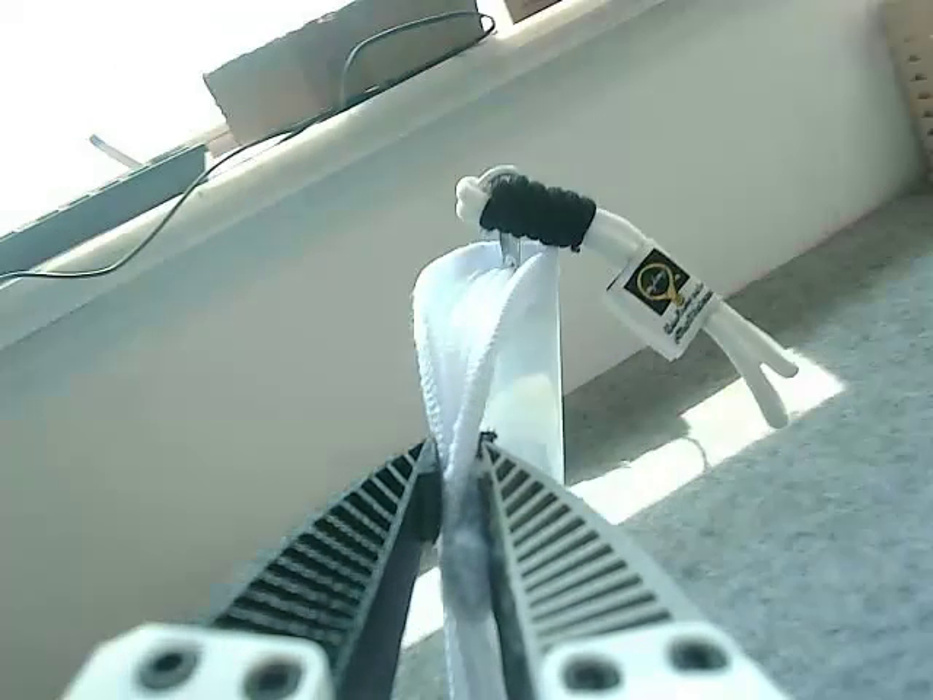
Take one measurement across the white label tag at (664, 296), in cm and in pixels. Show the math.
Physical size ≈ 2.4 cm
Edges: (635, 331), (685, 272)
Size in pixels = sqrt((685 - 635)^2 + (331 - 272)^2) = 77 px
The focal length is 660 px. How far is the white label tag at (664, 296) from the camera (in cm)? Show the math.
Distance from the camera = focal length * physical size / size in pixels = 660 * 2.4 / 77 = 20.6 cm
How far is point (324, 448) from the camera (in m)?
0.50
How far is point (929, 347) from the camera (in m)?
0.39
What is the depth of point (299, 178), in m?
0.42
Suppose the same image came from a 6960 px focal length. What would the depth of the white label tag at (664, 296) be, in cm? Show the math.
Distance from the camera = focal length * physical size / size in pixels = 6960 * 2.4 / 77 = 216.9 cm
